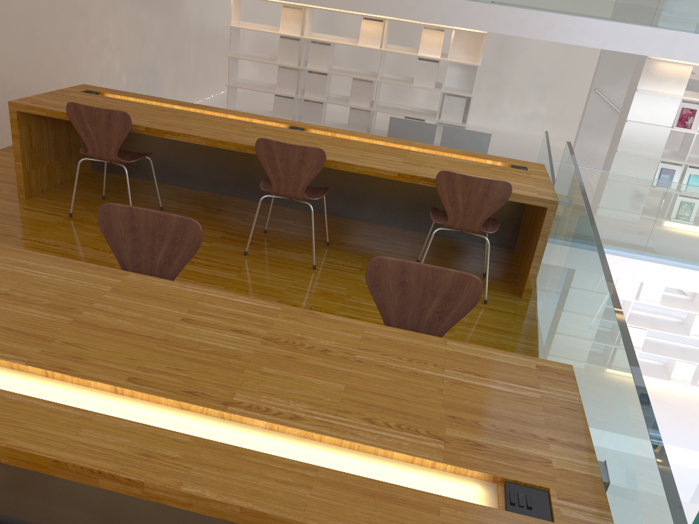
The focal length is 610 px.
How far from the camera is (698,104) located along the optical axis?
21.3 ft

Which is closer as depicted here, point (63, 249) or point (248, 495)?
point (248, 495)

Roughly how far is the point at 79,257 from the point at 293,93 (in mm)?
4424

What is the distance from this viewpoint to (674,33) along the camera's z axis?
5057 mm

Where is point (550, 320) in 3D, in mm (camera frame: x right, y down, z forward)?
(922, 268, 2778)

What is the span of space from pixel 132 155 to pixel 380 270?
2.28 meters

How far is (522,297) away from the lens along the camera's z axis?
3429mm

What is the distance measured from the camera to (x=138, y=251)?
7.11 ft

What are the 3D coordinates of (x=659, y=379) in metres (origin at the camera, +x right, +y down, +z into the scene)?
(3.89, 1.48, 7.60)

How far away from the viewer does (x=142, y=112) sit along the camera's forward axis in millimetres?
3704

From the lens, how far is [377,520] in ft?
3.75

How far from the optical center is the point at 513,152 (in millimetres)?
9307

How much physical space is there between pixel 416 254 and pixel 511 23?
267 centimetres

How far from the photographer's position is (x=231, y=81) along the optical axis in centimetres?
724

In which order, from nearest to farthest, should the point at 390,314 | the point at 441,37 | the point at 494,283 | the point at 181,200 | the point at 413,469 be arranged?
the point at 413,469 < the point at 390,314 < the point at 494,283 < the point at 181,200 < the point at 441,37

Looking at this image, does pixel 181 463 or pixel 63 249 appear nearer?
pixel 181 463

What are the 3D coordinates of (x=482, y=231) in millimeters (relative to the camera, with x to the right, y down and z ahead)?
(707, -161, 3208)

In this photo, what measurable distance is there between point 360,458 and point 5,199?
3357 millimetres

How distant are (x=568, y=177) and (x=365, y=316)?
1371 millimetres

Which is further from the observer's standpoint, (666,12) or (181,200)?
(666,12)

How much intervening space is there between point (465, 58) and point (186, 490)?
257 inches

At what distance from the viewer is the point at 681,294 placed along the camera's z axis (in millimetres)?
7512

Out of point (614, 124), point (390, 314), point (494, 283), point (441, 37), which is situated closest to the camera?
point (390, 314)
